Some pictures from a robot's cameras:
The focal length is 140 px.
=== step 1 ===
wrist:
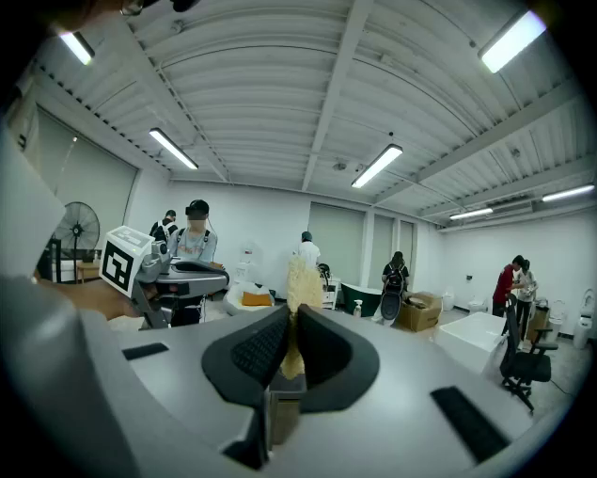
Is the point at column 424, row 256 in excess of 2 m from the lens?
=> Yes.
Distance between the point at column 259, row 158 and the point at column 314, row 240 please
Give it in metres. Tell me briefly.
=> approx 2.26 m
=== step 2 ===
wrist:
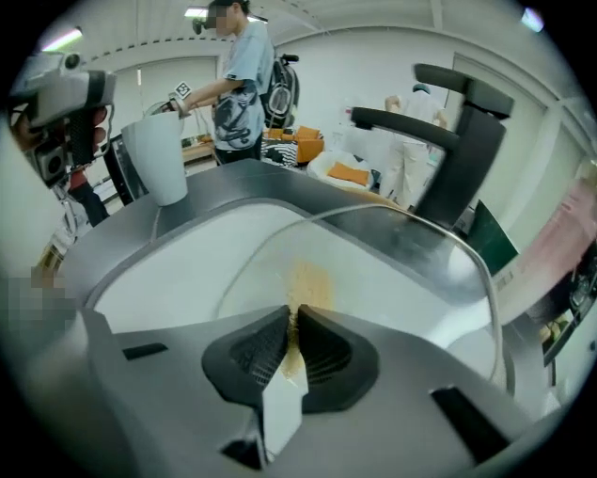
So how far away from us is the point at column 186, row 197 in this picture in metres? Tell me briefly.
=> Depth: 0.19 m.
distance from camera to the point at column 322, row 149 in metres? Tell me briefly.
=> It's about 2.47 m away.
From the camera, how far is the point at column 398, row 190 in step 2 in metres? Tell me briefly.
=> The point at column 398, row 190 in step 2 sits about 1.51 m away.
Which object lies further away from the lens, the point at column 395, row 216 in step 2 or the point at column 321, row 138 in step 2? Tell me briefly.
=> the point at column 321, row 138 in step 2
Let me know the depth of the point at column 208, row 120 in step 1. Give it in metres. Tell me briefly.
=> Its depth is about 1.46 m.
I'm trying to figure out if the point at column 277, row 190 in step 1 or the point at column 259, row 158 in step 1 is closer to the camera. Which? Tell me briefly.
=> The point at column 259, row 158 in step 1 sits closer.
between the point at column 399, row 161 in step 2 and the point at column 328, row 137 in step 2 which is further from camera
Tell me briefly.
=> the point at column 328, row 137 in step 2
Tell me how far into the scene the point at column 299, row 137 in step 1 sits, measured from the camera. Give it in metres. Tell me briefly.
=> Roughly 1.80 m from the viewpoint.
